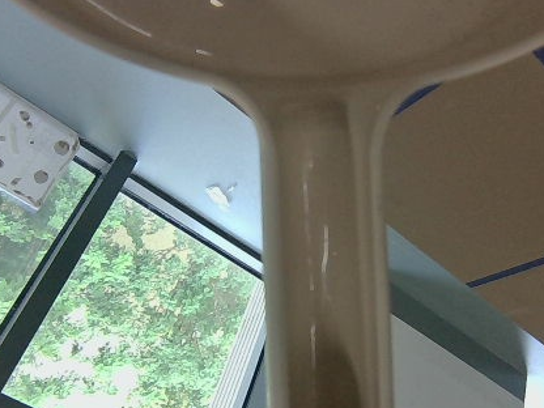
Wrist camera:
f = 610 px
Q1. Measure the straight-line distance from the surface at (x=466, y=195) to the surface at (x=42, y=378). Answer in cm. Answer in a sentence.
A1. I'd say 152.1 cm.

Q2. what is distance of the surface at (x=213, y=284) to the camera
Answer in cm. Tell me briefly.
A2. Around 216.2 cm.

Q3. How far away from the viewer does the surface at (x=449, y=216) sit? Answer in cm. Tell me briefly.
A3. Depth: 59.9 cm.

